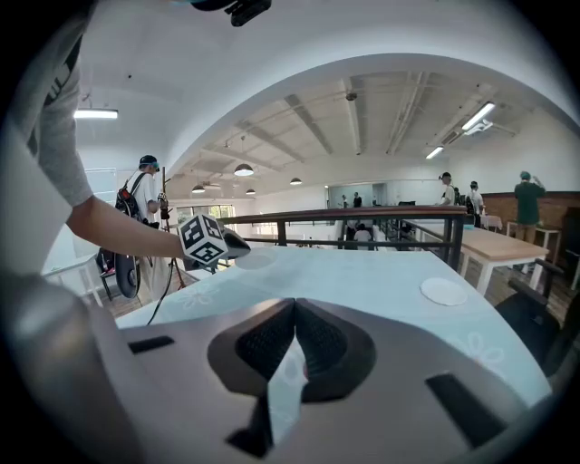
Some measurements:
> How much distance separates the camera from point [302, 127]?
3836 millimetres
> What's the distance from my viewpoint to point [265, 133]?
4001 millimetres
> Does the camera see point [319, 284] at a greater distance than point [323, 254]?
no
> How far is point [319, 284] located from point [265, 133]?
5080 millimetres
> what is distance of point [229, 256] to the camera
337 millimetres
